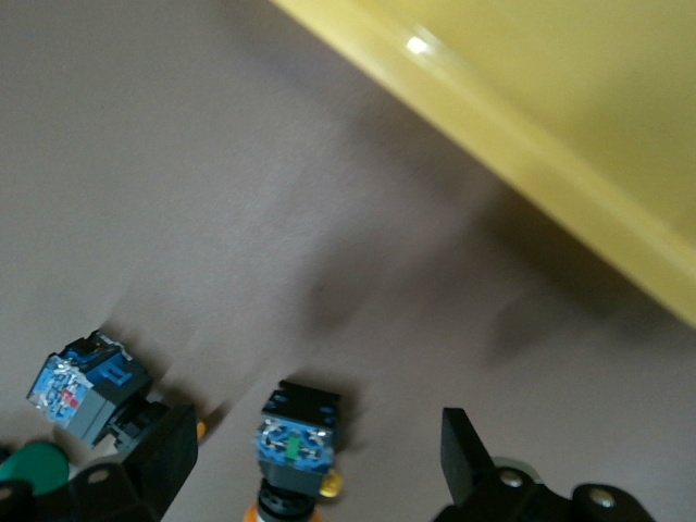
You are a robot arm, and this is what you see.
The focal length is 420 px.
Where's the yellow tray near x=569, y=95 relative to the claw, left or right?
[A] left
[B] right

[B]

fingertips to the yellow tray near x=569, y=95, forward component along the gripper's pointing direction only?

0.7 centimeters

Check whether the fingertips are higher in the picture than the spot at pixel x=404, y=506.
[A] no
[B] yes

[B]

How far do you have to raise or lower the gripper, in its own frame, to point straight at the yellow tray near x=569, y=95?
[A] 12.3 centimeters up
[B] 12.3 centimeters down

[A]

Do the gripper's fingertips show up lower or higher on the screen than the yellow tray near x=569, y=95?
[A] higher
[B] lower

[B]

